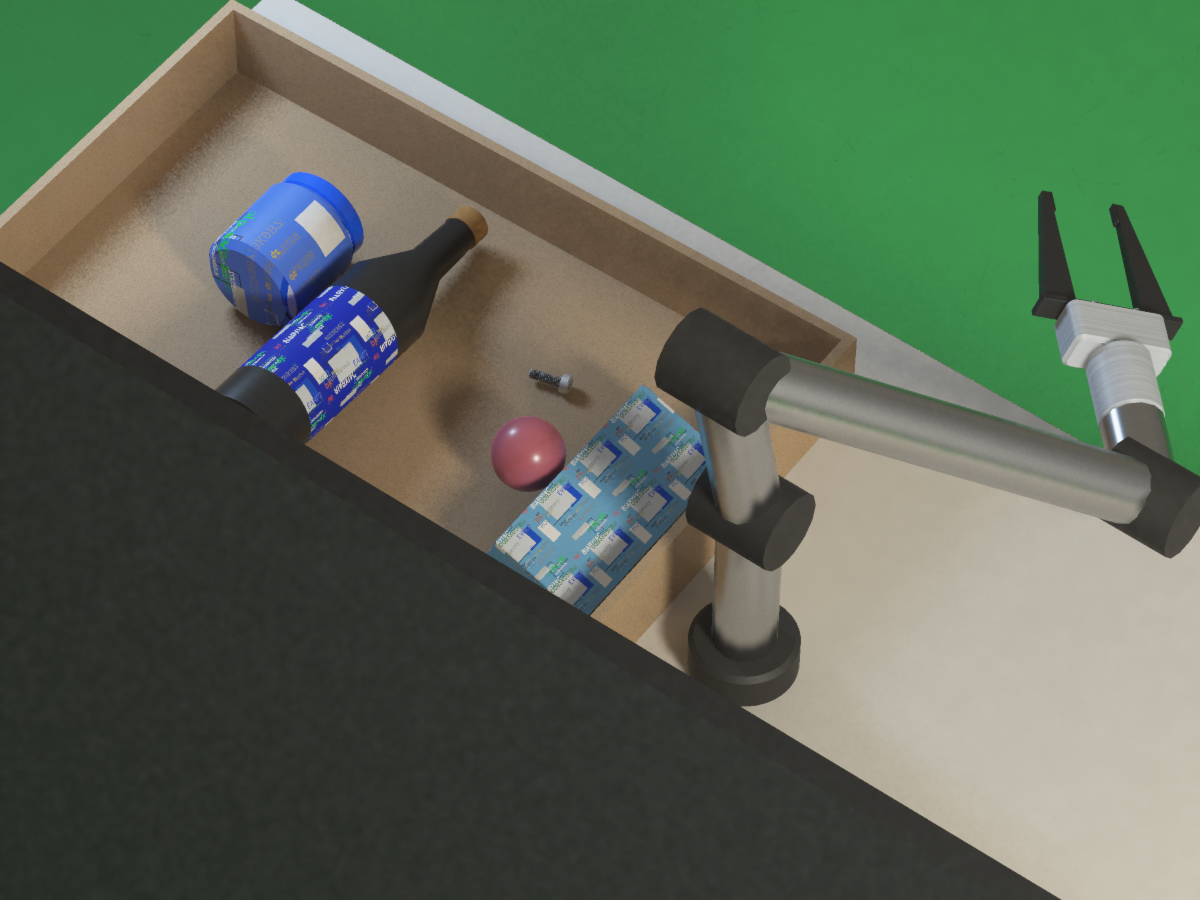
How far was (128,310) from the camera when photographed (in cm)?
403.2

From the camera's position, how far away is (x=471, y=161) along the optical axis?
13.357 feet

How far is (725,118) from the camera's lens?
5114 millimetres

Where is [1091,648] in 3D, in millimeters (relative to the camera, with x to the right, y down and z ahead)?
(362, 146, 3836)

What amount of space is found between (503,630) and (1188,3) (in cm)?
223.1

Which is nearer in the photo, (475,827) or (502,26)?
(475,827)

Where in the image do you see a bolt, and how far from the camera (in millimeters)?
[553, 380], 3977 millimeters

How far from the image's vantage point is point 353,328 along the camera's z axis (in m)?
3.919

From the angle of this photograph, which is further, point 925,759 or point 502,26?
point 502,26

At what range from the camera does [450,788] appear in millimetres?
3330

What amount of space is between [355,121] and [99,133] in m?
0.213

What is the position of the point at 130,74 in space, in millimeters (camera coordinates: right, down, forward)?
(-464, -371, 5146)

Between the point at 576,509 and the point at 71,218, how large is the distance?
1.679 ft

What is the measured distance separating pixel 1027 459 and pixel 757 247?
1.394 metres

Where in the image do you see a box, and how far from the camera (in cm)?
[607,504], 385.3 cm

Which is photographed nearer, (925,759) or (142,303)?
(925,759)

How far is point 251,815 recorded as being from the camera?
353.5 cm

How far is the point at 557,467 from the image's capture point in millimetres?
3867

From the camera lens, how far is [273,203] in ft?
13.097
